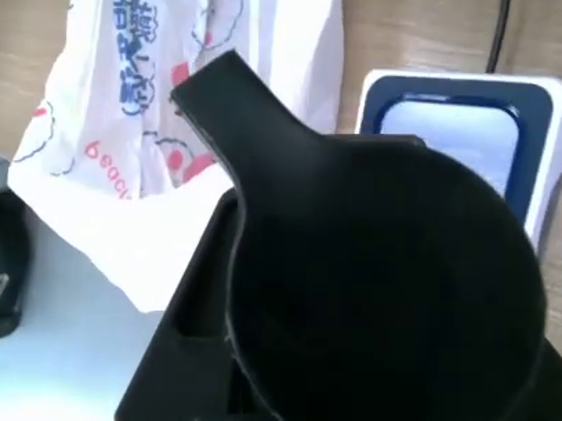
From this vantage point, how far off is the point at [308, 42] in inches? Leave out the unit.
10.5
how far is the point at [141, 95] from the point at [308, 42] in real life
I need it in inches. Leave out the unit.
7.4
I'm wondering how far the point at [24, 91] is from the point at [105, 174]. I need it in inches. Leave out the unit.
11.7
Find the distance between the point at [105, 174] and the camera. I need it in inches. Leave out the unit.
15.5
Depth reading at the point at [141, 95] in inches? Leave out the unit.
15.6
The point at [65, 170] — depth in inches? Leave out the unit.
14.9
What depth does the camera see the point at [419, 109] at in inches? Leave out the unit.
8.5
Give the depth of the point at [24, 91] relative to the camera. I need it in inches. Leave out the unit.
23.4
